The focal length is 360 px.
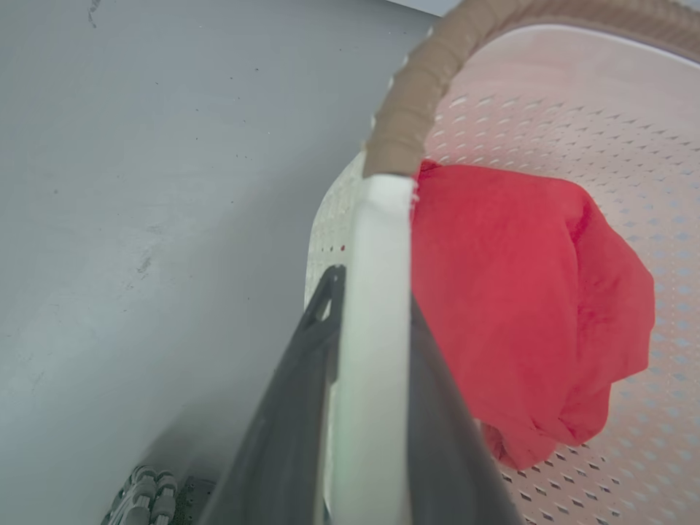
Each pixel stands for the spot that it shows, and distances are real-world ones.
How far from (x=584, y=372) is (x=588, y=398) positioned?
0.02m

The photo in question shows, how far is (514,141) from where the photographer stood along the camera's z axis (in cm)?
20.9

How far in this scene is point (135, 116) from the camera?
244mm

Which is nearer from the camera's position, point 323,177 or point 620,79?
point 620,79

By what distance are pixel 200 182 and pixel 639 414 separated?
1.184 ft

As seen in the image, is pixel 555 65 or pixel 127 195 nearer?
pixel 555 65

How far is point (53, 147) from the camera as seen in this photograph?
0.768 feet

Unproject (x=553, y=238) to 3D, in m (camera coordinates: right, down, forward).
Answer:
(0.123, -0.015, 0.208)

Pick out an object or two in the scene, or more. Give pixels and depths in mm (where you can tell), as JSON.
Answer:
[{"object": "white side handle", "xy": [373, 343]}, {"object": "basket", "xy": [417, 95], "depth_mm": 90}, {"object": "red cloth", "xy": [526, 306], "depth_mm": 207}]

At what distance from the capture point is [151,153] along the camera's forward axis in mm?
249

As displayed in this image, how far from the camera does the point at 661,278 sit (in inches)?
9.97

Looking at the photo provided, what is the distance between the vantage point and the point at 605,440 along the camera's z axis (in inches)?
9.75

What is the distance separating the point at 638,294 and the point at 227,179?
0.29 meters

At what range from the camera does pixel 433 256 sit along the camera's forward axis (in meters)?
0.21

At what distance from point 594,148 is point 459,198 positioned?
0.306ft

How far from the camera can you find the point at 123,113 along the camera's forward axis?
0.796 feet

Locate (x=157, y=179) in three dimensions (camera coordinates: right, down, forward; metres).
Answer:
(-0.133, -0.057, 0.251)
